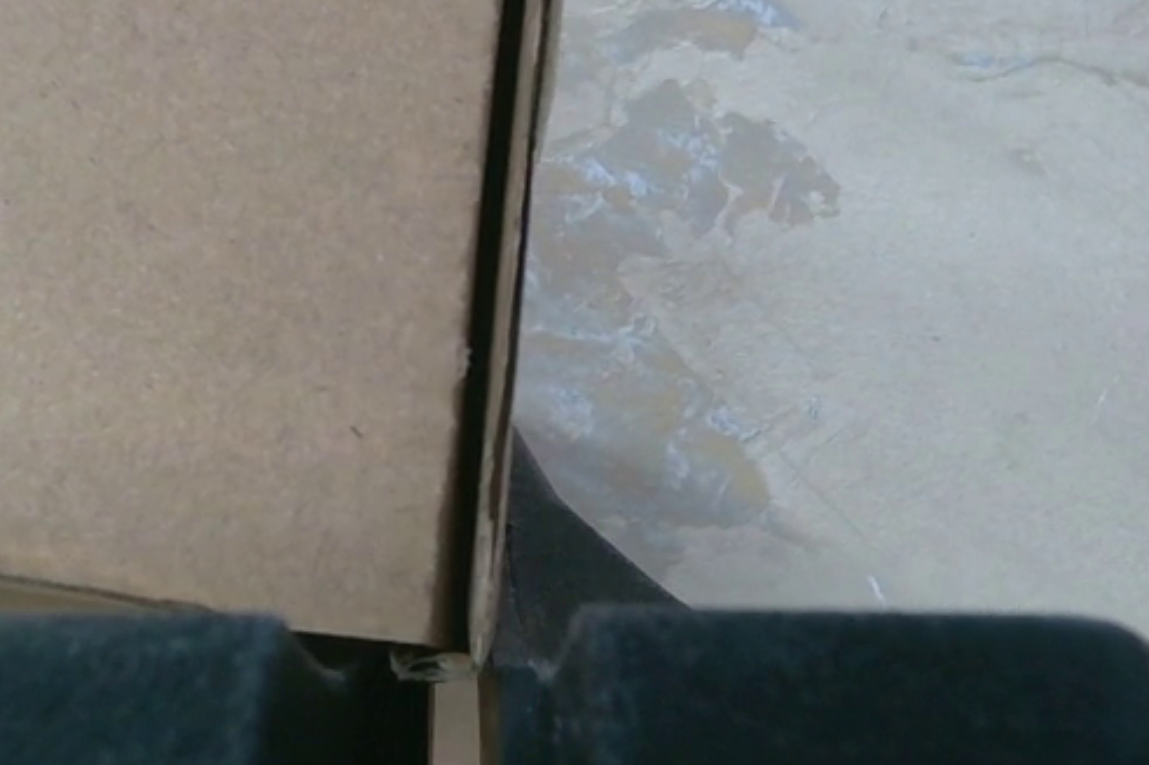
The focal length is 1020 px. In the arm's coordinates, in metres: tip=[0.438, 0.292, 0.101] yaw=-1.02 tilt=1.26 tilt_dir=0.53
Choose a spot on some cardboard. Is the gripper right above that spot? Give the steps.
Cardboard: pixel (5, 66)
Spot straight below the gripper: (457, 433)
Gap right in the picture: about -0.043 m
Gap up in the picture: about 0.016 m
Picture right, in the arm's axes = (cos(yaw), sin(yaw)) = (cos(-1.02), sin(-1.02)) = (0.523, -0.852)
Picture up, in the arm's axes = (-sin(yaw), cos(yaw)) = (0.852, 0.523)
Move = gap right * picture right + gap up * picture up = -0.043 * (0.523, -0.852) + 0.016 * (0.852, 0.523) = (-0.009, 0.045) m
Target = tip + move = (0.438, 0.292) + (-0.009, 0.045) = (0.429, 0.337) m
Distance to move = sqrt((-0.009)^2 + 0.045^2) = 0.046 m
Lined up (within 0.02 m)? 0.046 >= 0.02, so no
